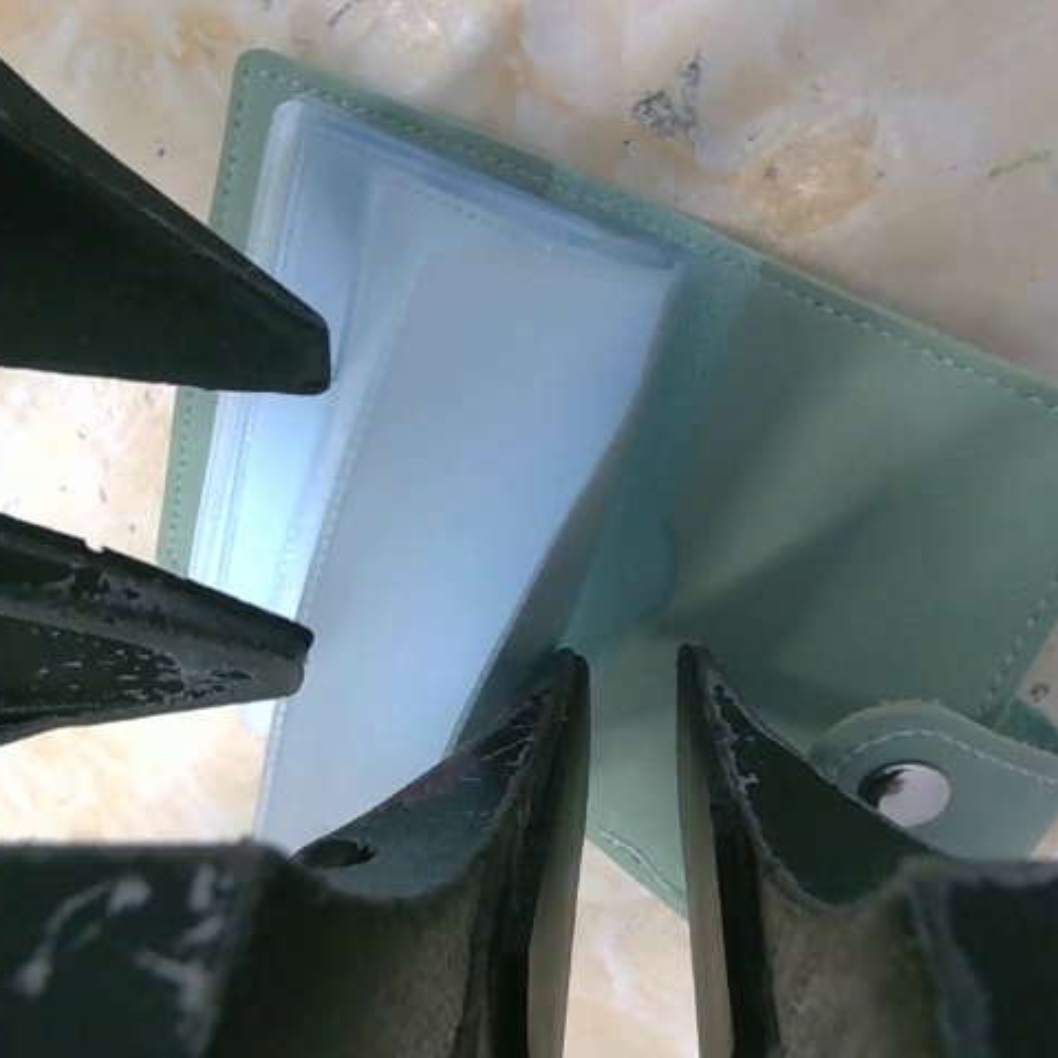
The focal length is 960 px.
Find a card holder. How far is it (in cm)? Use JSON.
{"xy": [840, 508], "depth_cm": 14.8}
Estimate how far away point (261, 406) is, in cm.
17.1
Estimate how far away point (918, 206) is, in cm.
14.0
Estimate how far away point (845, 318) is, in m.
0.14
